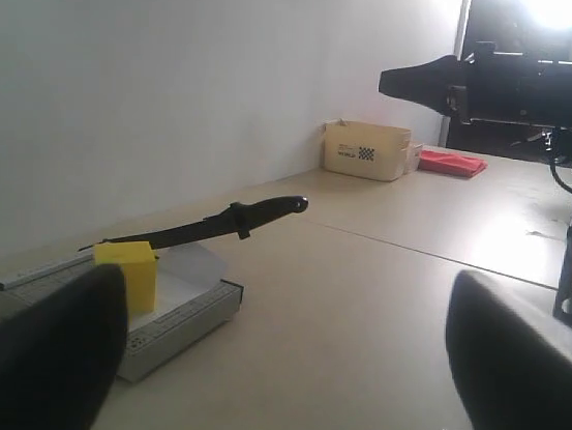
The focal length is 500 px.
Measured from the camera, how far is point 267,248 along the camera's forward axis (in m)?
0.855

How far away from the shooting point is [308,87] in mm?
1316

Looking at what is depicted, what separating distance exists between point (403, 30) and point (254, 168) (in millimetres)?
902

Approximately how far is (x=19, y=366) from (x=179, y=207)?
0.957m

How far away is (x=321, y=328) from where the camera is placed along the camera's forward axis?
0.626 metres

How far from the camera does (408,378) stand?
54.6cm

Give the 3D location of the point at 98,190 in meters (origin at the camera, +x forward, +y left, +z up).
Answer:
(0.851, 0.318, 0.043)

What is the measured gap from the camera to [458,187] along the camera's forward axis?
142.7 cm

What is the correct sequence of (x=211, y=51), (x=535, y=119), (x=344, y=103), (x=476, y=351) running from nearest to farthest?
(x=476, y=351) → (x=535, y=119) → (x=211, y=51) → (x=344, y=103)

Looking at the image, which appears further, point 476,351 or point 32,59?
point 32,59

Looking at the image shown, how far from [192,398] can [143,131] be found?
54.4 cm

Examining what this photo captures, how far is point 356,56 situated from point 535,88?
112.8cm

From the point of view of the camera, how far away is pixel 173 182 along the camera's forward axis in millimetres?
997

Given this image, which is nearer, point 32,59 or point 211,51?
point 32,59

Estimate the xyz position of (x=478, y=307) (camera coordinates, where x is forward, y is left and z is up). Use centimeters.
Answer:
(10.4, -4.0, -1.9)

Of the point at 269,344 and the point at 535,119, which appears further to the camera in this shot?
the point at 269,344

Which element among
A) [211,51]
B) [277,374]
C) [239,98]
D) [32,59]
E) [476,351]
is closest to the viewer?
[476,351]

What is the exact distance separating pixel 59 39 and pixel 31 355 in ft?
2.446

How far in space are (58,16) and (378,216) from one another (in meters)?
0.709

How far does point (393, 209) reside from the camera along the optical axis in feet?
3.775

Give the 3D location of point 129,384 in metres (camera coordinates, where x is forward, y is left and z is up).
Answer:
(0.500, 0.152, -0.164)

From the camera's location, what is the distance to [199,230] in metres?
0.649

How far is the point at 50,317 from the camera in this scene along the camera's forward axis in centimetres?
9.0
